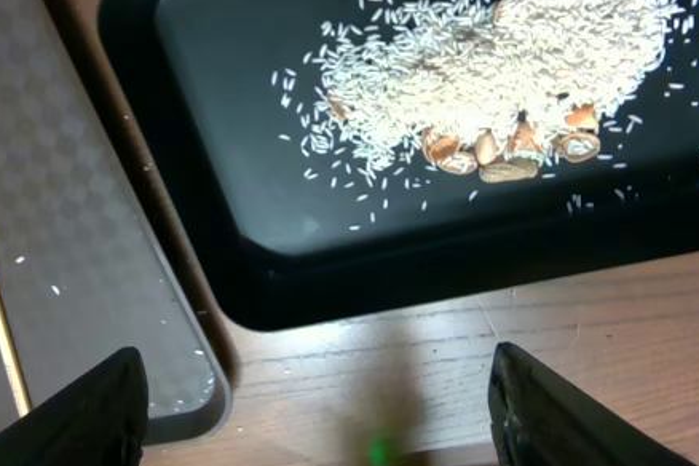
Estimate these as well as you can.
Under 10 centimeters from my fingertips to the black tray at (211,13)?
[A] No [B] Yes
A

